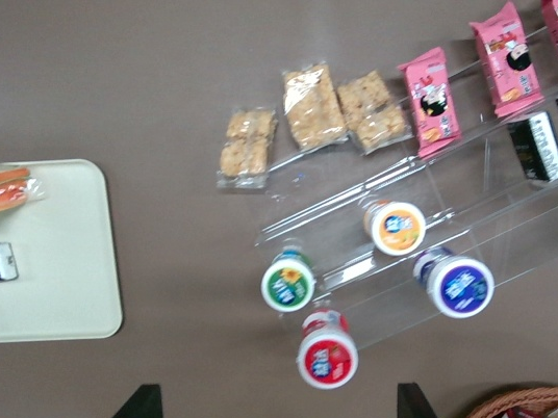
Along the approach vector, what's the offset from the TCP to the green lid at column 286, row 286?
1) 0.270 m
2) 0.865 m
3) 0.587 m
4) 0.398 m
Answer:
1
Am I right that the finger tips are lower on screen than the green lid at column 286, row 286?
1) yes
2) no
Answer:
1
